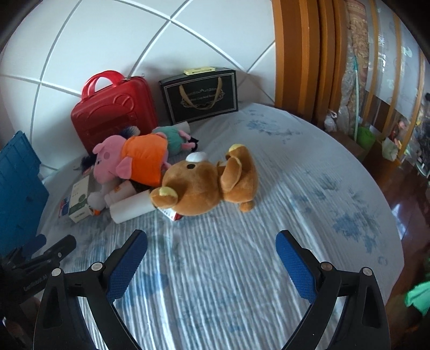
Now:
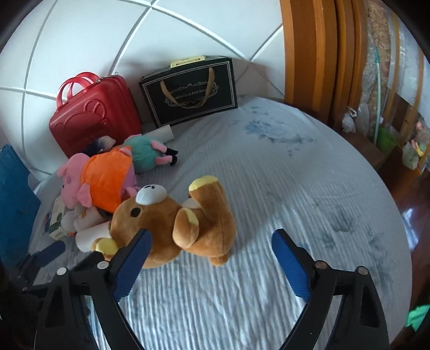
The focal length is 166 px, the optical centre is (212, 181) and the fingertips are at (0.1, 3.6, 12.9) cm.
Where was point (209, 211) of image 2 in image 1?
[244, 163]
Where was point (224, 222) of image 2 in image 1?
[254, 171]
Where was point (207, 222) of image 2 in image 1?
[243, 170]
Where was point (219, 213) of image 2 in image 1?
[251, 163]
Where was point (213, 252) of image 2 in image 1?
[246, 194]
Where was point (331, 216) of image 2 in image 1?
[319, 180]
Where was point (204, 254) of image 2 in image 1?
[237, 199]
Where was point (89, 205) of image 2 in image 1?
[129, 177]
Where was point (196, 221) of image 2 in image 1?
[240, 165]
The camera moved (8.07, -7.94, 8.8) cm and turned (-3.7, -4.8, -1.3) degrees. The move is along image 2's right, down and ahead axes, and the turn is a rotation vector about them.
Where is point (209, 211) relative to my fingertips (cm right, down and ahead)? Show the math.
In image 1: (244, 163)
Lens distortion: small
With the camera's turn undone = (244, 163) rotated by (3.7, 4.8, 1.3) degrees = (260, 152)
Disparity in y = 152 - 211 = -59 px
Pixels from centre = 152 - 181 = -29 px
Depth = (focal length * move down - pixels from centre * move ahead) / disparity = (166 * (-7.94) - (-29) * 8.8) / (-59) = (-1318.04 - (-255.2)) / (-59) = -1062.84 / (-59) = 18.0 cm
Right of the camera = (x - centre x) * depth / focal length = (209 - 212) * 18.0 / 166 = -0.3 cm
Down from the camera = (y - centre y) * depth / focal length = (211 - 181) * 18.0 / 166 = 3.3 cm
From the fingertips = (right, down, depth) - fingertips = (-0.3, 3.3, 18.0) - (0.1, 3.6, 12.9) = (-0.4, -0.3, 5.1) cm
Is that point where the fingertips would close? no
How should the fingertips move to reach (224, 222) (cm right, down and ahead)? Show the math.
In image 1: (254, 171)
Lens distortion: small
With the camera's turn undone = (254, 171) rotated by (3.7, 4.8, 1.3) degrees = (270, 161)
Disparity in y = 161 - 222 = -61 px
Pixels from centre = 161 - 181 = -20 px
Depth = (focal length * move down - pixels from centre * move ahead) / disparity = (166 * (-7.94) - (-20) * 8.8) / (-61) = (-1318.04 - (-176)) / (-61) = -1142.04 / (-61) = 18.7 cm
Right of the camera ≈ 1.4 cm
Down from the camera ≈ 4.8 cm
From the fingertips = (right, down, depth) - fingertips = (1.4, 4.8, 18.7) - (0.1, 3.6, 12.9) = (1.3, 1.2, 5.8) cm
Is that point where the fingertips would close? no
